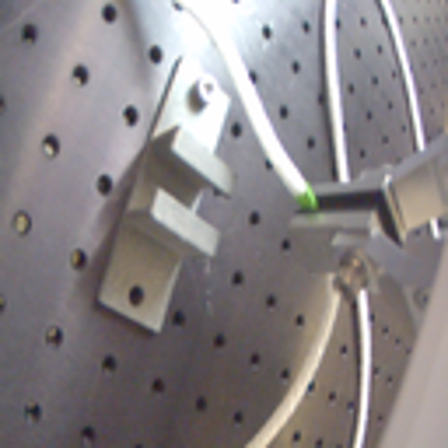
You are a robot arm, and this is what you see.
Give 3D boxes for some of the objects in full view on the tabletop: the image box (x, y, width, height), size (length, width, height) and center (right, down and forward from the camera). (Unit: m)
silver metal bracket: [98, 60, 136, 272], [0.085, 0.029, 0.028], [-0.017, -0.011, 0.143] m

